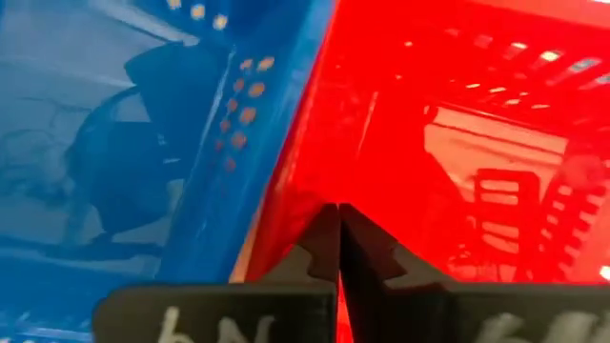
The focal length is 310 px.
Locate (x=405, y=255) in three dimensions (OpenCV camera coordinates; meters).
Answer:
(0.023, 0.019, 0.069)

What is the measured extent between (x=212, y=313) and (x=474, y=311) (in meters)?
0.029

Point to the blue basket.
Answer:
(113,143)

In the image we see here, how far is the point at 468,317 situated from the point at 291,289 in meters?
0.020

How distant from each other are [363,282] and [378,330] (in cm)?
1.1

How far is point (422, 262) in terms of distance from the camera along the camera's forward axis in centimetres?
6.6

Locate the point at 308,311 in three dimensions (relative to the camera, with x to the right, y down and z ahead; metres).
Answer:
(0.001, 0.016, 0.034)

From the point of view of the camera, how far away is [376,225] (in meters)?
0.087

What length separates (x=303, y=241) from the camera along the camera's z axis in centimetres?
7.6

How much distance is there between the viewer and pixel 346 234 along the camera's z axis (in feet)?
0.282

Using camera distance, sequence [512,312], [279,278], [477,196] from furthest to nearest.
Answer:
[477,196]
[279,278]
[512,312]

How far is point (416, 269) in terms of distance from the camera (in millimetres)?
63

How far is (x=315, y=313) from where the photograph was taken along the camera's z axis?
0.034 m

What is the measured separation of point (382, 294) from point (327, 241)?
2.0 centimetres

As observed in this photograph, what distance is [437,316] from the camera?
0.041 meters

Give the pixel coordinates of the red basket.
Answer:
(457, 124)

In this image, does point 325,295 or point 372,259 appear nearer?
point 325,295

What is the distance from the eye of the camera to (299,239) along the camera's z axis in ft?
0.255

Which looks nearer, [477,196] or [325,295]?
[325,295]
